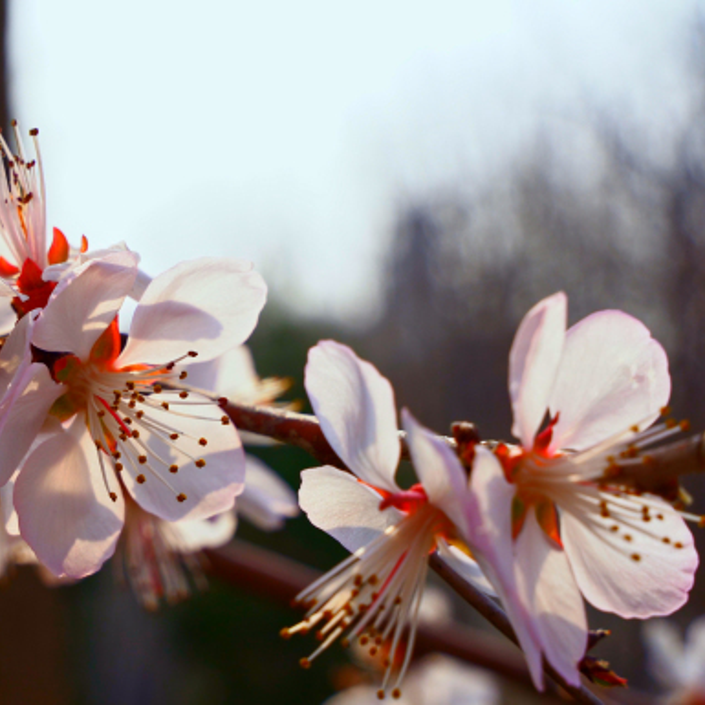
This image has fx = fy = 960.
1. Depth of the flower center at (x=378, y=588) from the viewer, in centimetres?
I'd estimate 7.2 cm.
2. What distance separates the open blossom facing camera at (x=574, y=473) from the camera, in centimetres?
The open blossom facing camera at (x=574, y=473) sits about 6.5 cm away.
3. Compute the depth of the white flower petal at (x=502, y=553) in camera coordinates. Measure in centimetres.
Looks like 5.5 cm.
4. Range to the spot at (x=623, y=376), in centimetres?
The spot at (x=623, y=376) sits about 6.5 cm away.
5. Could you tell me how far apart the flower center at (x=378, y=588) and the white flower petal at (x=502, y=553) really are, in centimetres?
Best guess: 1.8 cm.
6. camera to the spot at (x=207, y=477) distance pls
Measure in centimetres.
7.0 cm or so.
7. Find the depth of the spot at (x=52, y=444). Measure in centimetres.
6.8 cm.
